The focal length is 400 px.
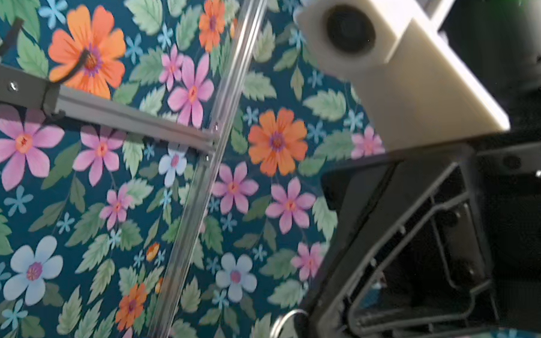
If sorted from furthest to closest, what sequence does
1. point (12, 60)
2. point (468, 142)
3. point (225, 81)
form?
1. point (225, 81)
2. point (12, 60)
3. point (468, 142)

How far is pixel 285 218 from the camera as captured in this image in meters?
0.77

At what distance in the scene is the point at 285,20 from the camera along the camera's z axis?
2.623 ft

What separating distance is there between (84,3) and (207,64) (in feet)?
0.96

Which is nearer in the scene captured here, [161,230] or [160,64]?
[160,64]

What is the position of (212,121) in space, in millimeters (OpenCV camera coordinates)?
(-122, -86, 796)

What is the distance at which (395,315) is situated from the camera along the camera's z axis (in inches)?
5.86

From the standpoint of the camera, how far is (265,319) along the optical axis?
770mm

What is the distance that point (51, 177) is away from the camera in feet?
1.56

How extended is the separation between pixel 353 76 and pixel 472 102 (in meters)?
0.05

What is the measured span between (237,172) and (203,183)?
0.241 feet

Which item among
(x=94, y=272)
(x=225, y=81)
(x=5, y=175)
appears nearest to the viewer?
(x=5, y=175)

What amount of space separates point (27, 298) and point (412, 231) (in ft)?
1.70

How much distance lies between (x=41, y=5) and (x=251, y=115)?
1.489 ft

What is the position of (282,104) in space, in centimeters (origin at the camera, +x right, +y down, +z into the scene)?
(1.5, -11.3, 78.9)

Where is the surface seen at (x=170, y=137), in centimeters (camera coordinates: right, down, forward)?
(-16.6, -4.6, 63.7)

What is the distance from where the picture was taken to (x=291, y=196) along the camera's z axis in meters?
0.77

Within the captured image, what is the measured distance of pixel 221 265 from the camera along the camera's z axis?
806 mm

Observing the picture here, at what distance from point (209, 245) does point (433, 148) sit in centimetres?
68.6

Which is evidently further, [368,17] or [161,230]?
[161,230]

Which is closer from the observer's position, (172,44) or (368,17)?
(368,17)

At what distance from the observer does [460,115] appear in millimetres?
175

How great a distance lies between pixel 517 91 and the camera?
0.21m
